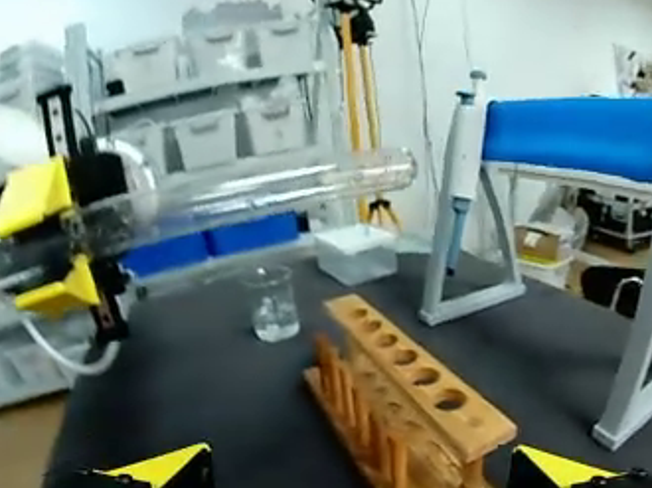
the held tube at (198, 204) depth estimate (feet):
0.5
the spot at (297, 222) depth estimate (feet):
6.8
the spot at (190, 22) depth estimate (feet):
6.9
